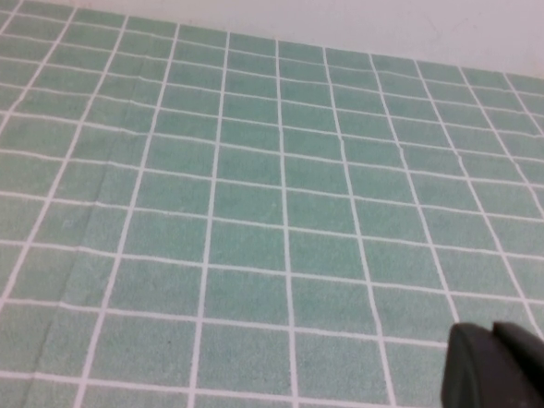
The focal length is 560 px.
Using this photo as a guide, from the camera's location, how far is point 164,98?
1.427 feet

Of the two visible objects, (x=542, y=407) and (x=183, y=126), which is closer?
(x=542, y=407)

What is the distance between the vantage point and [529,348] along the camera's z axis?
0.100 meters

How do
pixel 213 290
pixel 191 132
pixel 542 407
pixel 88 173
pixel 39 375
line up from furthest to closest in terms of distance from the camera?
1. pixel 191 132
2. pixel 88 173
3. pixel 213 290
4. pixel 39 375
5. pixel 542 407

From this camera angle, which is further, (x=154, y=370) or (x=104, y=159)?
(x=104, y=159)

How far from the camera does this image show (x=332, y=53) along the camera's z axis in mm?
553

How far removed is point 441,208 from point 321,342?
6.25 inches

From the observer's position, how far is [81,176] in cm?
34.6

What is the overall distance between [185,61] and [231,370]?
1.002 ft

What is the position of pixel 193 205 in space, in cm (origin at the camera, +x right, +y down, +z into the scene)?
(-4.9, 0.1, 34.7)

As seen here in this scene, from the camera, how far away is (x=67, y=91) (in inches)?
16.32

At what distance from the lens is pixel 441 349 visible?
30.0 centimetres

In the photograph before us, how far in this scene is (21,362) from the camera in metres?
0.246

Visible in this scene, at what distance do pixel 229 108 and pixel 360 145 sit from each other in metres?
0.107

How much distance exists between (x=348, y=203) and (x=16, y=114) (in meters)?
0.235

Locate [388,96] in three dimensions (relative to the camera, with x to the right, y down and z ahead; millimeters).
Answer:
(104, -97, 506)

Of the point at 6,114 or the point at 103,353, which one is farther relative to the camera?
the point at 6,114

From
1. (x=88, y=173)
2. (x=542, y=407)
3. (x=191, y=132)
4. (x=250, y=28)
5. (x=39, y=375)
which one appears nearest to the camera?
(x=542, y=407)

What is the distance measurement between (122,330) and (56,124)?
17.9 cm

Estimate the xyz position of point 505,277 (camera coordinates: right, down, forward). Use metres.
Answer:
(0.146, 0.046, 0.354)

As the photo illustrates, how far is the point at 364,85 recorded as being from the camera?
515 millimetres

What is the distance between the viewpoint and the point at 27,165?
0.345 metres

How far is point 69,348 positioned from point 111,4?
37.6 cm
